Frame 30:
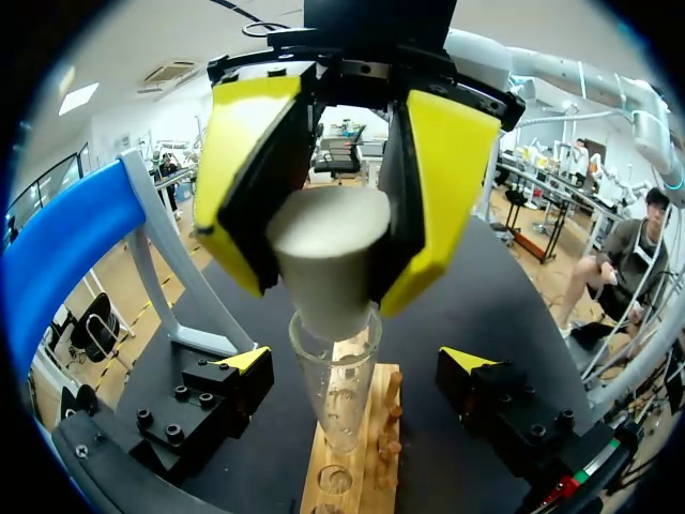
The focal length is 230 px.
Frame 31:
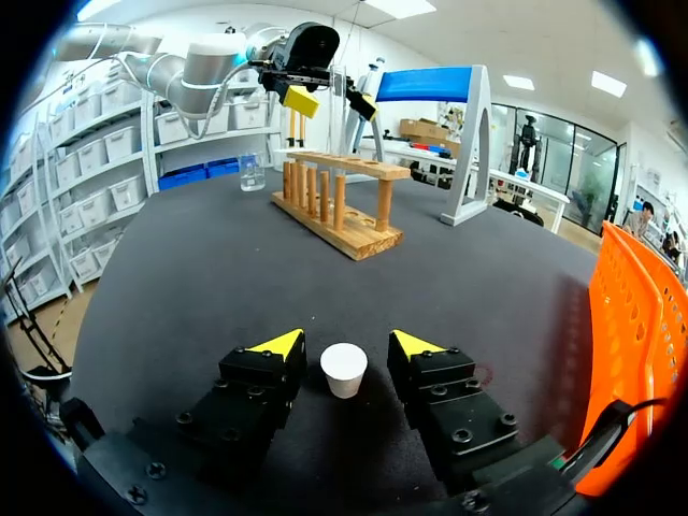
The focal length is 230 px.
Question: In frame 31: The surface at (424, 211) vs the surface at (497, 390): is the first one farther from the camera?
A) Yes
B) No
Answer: A

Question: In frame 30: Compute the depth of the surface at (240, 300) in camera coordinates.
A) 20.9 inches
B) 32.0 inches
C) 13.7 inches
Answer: C

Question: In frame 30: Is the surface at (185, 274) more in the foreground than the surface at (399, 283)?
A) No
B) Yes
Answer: A

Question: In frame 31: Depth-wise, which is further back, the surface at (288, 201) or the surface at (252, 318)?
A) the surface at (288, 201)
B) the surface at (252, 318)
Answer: A

